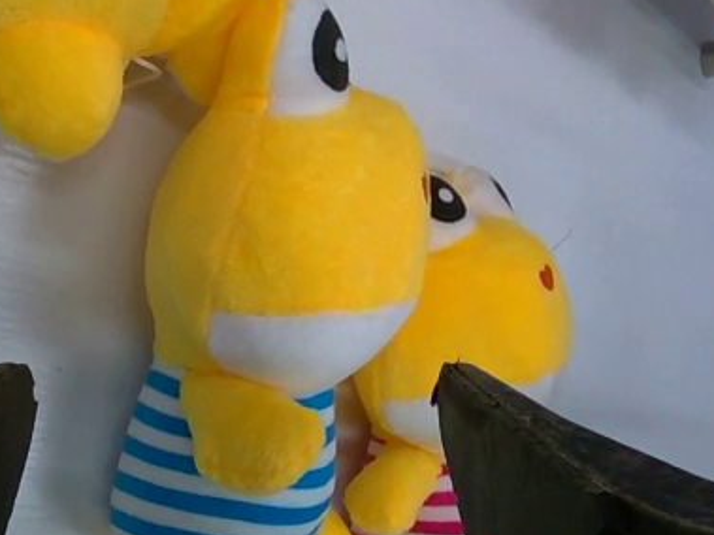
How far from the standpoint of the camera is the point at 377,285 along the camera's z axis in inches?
8.29

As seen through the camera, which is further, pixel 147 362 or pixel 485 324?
pixel 485 324

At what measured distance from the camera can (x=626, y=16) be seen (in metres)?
0.47

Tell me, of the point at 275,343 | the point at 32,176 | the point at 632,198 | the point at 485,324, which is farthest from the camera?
the point at 632,198

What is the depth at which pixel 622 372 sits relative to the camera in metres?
0.51

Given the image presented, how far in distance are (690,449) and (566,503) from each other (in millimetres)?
565

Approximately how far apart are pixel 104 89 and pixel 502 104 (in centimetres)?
25.2

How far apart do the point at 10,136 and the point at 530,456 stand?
146 millimetres

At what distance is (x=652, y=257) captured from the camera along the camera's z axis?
0.52 metres

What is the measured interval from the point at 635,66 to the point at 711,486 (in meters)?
0.44

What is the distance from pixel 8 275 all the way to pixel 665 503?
0.675 ft

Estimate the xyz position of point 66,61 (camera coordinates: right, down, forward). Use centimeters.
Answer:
(-7.1, -5.0, 17.4)

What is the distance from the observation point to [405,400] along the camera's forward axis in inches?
11.16

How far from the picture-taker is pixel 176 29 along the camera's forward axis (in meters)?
0.20

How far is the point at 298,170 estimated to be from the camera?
0.20m

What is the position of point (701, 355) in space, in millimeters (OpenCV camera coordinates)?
(259, 67, 589)

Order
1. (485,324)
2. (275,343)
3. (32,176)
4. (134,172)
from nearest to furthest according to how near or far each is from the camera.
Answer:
(275,343) < (32,176) < (134,172) < (485,324)

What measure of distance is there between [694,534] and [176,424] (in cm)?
17.6

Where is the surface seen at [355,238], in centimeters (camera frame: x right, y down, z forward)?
(-0.1, -0.8, 20.4)

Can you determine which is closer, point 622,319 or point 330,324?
point 330,324

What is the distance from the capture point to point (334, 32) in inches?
8.28

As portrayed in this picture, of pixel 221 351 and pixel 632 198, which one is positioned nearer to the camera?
pixel 221 351

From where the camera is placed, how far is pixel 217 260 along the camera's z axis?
194 mm
